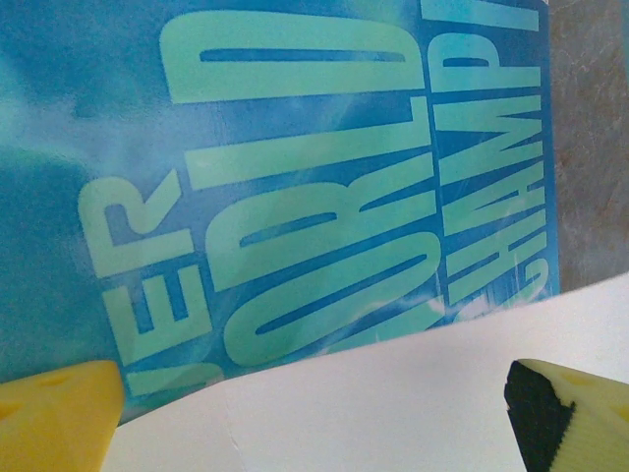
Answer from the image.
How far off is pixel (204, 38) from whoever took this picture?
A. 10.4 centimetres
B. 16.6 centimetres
A
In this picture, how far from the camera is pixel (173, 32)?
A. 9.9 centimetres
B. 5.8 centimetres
A
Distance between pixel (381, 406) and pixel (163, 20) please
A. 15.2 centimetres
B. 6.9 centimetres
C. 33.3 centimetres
A
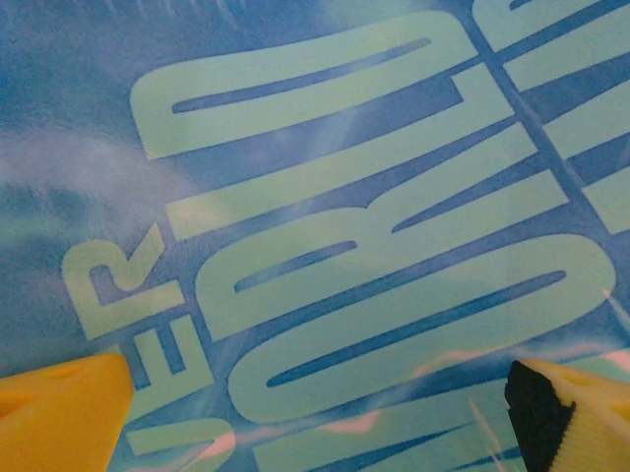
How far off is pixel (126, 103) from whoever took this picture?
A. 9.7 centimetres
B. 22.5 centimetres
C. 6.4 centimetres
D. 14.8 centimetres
A
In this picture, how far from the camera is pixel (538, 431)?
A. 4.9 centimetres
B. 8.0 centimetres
B
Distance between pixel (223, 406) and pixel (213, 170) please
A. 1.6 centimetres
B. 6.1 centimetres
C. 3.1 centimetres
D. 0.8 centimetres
B
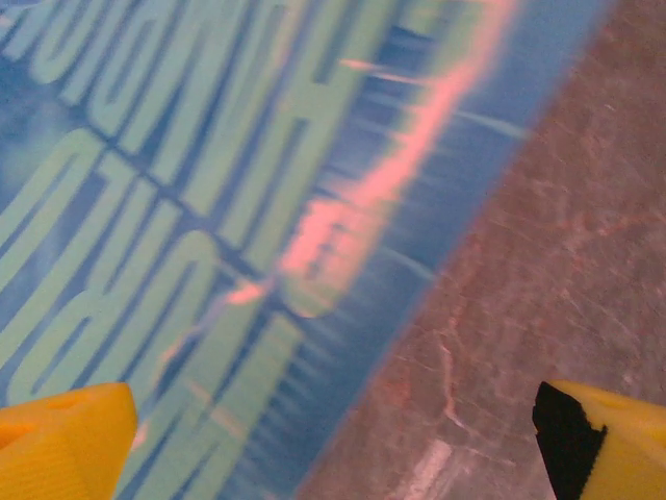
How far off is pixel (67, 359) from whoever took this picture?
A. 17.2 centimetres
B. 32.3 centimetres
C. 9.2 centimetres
A
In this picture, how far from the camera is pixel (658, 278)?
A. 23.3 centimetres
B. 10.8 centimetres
A
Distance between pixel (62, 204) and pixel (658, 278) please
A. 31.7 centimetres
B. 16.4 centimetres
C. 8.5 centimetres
A
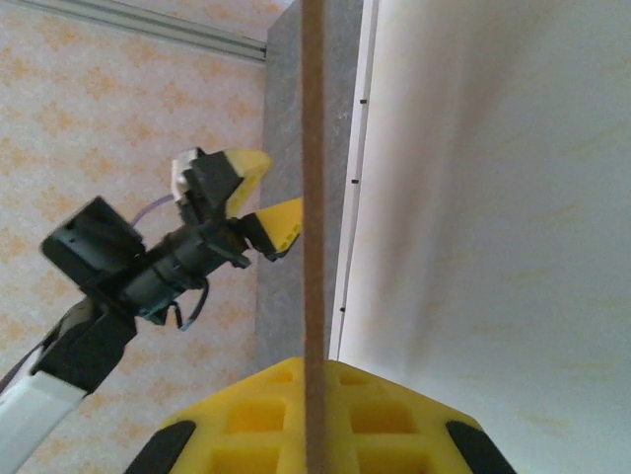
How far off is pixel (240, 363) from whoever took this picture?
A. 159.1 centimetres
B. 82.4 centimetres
B
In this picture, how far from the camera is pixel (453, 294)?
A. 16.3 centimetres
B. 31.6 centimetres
B
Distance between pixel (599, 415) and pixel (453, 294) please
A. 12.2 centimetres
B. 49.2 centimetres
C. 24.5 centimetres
A
